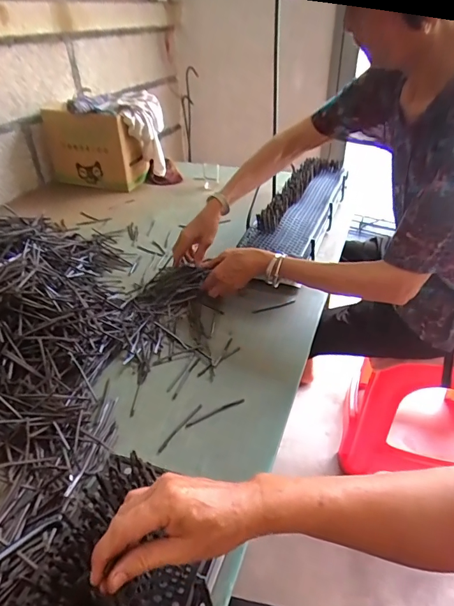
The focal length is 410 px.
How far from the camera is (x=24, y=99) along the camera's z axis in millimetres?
1388

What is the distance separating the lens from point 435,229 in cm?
63.3

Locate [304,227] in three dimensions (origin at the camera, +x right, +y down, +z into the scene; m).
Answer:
(0.187, -0.183, 1.002)

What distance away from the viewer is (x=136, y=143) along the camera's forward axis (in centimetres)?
139.4

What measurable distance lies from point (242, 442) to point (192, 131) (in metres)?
2.00

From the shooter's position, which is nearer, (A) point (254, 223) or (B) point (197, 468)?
(B) point (197, 468)

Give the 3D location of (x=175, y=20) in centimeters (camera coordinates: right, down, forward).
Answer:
(-25.6, -140.5, 206.2)

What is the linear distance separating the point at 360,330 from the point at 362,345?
39 millimetres

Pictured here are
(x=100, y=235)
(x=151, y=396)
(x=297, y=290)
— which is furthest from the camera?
(x=100, y=235)

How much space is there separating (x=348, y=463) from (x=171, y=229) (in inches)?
33.67

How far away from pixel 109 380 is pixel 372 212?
203.5cm

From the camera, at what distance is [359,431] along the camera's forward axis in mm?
1134

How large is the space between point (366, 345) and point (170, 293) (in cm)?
44.7

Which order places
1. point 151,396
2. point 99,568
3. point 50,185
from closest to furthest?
1. point 99,568
2. point 151,396
3. point 50,185

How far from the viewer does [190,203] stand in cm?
134.8

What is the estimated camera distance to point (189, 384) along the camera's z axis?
0.67 meters

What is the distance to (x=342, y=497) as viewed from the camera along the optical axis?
34.2 centimetres

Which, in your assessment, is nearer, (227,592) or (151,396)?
(227,592)

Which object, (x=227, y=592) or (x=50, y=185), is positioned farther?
(x=50, y=185)

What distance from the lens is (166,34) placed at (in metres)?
2.12

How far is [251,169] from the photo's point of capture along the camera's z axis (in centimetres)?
118.3

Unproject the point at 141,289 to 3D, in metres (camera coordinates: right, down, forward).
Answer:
(-0.190, -0.029, 0.917)

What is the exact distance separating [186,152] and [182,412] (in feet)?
6.82
